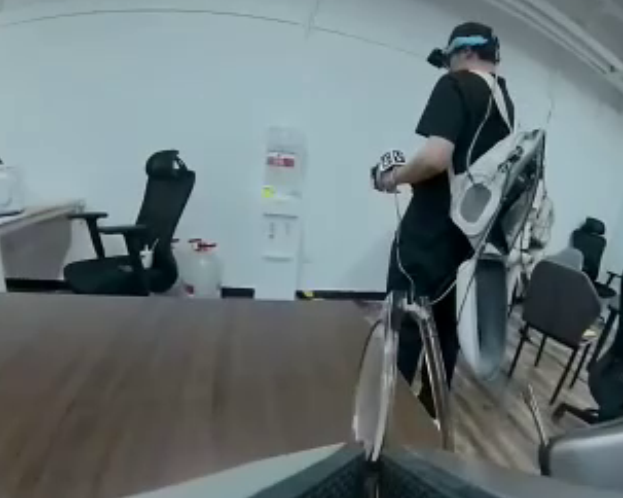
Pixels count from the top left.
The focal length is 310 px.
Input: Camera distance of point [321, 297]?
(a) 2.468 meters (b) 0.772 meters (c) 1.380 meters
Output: (a)
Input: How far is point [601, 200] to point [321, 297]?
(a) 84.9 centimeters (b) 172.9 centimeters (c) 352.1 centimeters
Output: (c)
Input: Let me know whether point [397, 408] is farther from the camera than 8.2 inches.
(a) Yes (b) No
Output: (a)
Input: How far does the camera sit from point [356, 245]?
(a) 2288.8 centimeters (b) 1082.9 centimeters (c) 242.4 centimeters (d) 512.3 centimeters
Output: (c)
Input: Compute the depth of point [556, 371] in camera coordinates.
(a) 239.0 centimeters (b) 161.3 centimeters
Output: (b)
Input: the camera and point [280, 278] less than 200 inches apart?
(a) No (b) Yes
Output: (b)
